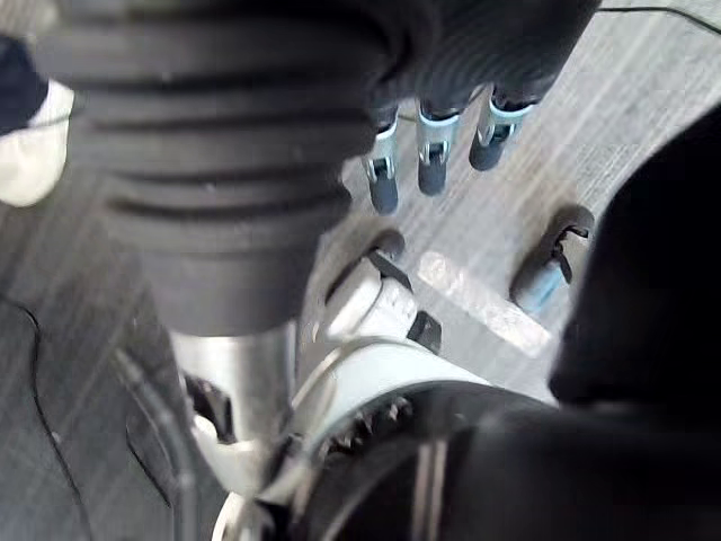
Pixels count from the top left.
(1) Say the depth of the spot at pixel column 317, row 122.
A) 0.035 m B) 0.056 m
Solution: B
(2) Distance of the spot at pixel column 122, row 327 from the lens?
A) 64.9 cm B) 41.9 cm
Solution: A
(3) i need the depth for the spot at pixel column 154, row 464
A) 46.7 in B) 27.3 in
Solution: B
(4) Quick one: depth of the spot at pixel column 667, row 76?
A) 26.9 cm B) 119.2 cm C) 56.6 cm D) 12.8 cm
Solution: C
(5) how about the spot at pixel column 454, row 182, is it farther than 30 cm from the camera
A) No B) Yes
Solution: B
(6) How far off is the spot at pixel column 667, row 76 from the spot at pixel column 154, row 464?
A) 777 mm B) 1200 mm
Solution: B
